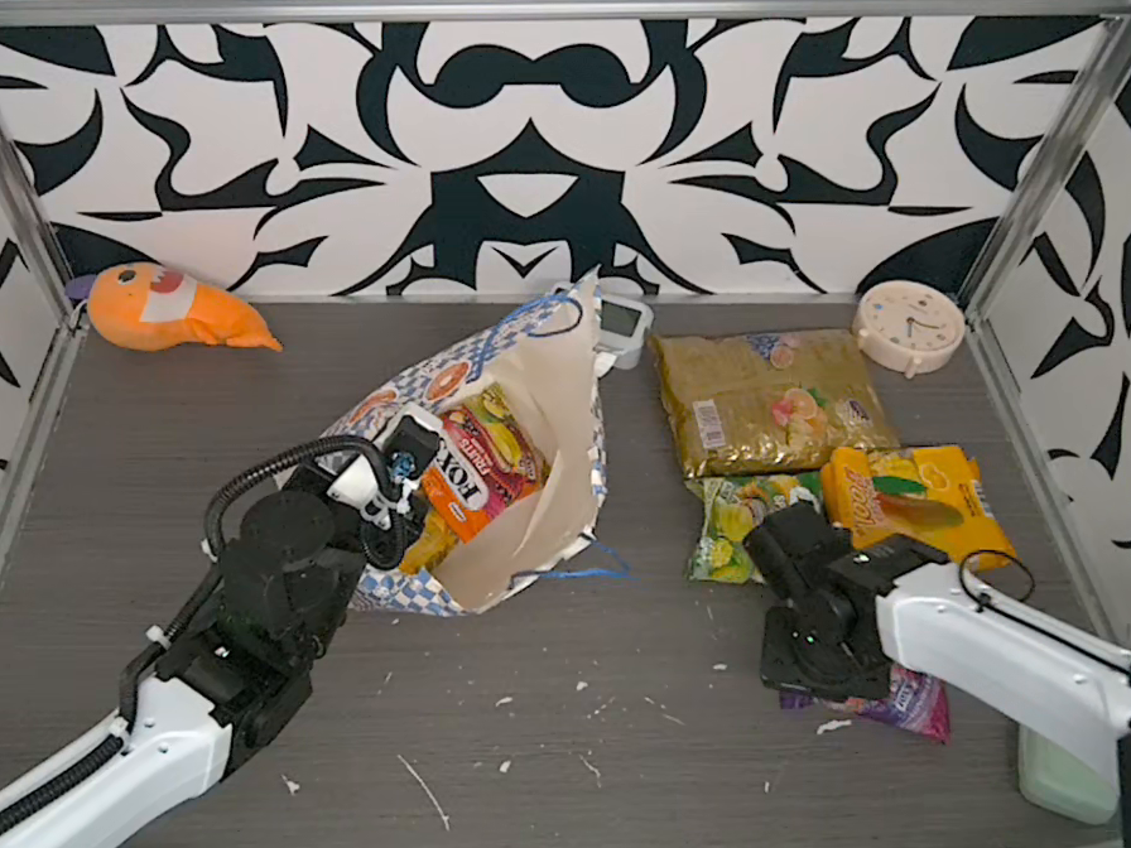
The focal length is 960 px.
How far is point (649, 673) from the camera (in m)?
0.925
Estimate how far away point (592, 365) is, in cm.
84.3
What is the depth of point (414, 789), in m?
0.854
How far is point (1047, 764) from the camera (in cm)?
82.3
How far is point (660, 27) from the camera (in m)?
0.988
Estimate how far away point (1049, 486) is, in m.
1.117
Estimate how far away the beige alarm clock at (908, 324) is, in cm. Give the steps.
Edge pixels: (871, 287), (946, 362)
True span ≈ 13.1 cm
Span in the image = √((946 - 871)² + (362 - 287)²) = 106 px
Distance = focal length · true span / span in the image = 960 · 13.1 / 106 = 118.6 cm
